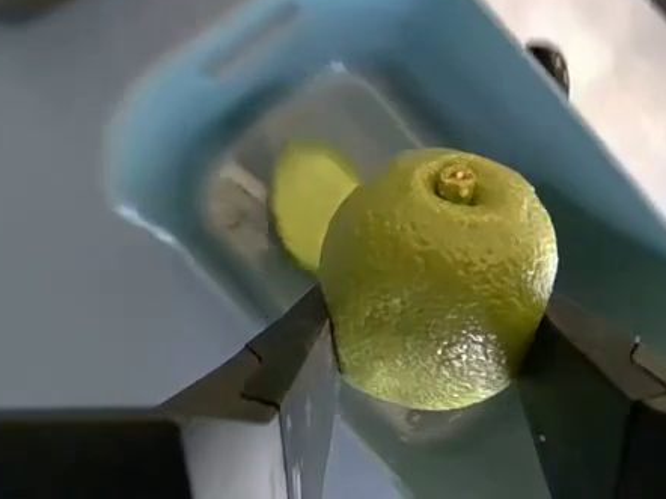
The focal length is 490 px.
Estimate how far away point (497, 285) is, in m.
0.08
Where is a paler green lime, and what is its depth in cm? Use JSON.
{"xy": [302, 196], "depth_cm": 20.0}
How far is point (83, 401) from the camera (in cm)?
20.8
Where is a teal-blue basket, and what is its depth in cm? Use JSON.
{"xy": [184, 122], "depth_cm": 18.7}
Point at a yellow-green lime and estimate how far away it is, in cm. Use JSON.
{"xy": [439, 276], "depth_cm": 8.2}
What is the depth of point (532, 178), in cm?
23.2
